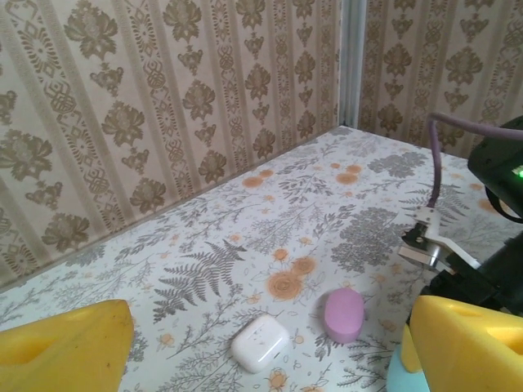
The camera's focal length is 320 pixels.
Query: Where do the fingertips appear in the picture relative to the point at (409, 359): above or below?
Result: above
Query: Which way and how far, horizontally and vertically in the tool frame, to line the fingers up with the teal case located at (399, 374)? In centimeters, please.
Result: right: 11.6, down: 18.8
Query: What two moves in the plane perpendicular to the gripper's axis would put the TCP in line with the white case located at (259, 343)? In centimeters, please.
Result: left: 0.7, down: 20.3
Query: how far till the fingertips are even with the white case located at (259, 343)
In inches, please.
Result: 6.1
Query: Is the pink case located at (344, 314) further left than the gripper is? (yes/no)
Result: no
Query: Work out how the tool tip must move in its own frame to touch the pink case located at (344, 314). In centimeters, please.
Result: right: 8.3, down: 18.9, forward: 18.0
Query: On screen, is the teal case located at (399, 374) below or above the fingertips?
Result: below
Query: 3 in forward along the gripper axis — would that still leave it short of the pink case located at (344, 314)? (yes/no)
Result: yes
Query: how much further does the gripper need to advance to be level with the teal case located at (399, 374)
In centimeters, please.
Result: 11.1
